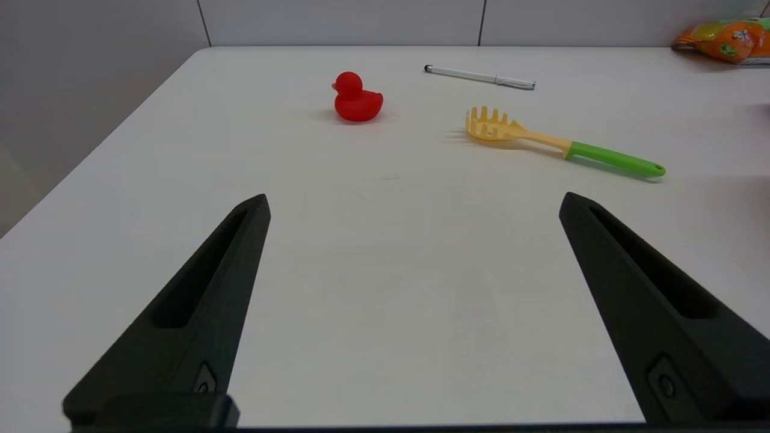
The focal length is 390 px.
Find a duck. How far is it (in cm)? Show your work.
Position in the image: (358, 99)
Opposite edges: (333, 83), (374, 116)
Size in the image = √((374 − 333)² + (116 − 83)²) = 53 px
True size ≈ 5.2 cm
Distance from the camera = focal length × true size ÷ size in the image = 390 × 5.2 ÷ 53 = 38.3 cm
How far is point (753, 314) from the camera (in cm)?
22.5
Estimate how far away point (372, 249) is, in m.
0.264
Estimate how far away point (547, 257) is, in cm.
25.9
